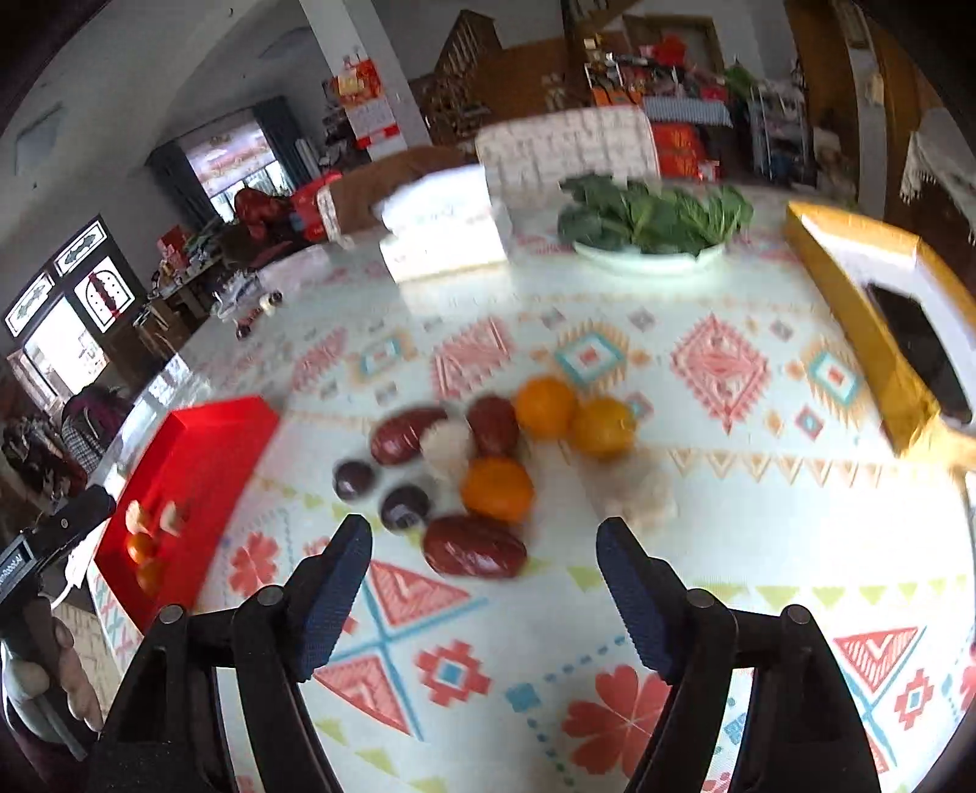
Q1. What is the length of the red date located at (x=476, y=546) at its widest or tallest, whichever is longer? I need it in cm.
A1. 4.7

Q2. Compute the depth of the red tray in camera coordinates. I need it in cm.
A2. 32.7

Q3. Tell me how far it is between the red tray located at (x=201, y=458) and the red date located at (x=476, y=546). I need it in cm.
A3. 35.0

